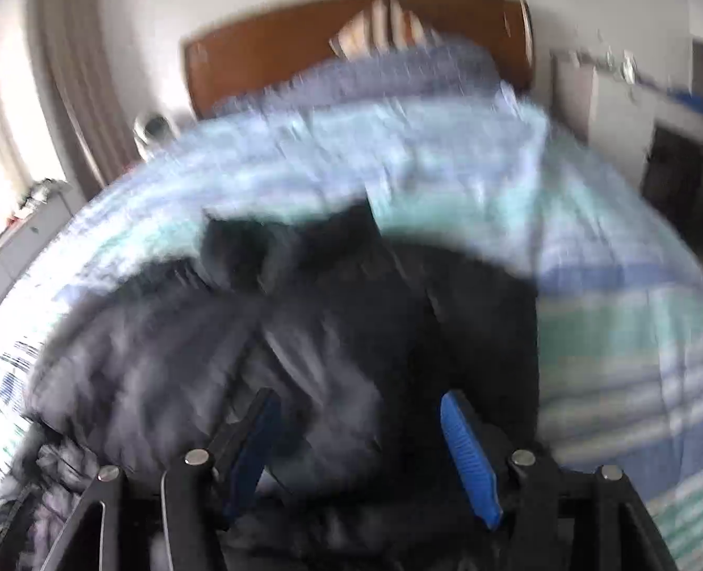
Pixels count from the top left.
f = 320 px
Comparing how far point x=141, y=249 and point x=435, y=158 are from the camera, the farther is point x=435, y=158.
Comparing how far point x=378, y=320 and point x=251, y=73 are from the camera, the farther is point x=251, y=73.
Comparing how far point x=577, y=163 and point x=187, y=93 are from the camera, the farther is point x=187, y=93.
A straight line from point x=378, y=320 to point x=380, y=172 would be 14.3 inches long.
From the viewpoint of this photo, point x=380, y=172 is 18.7 inches away.
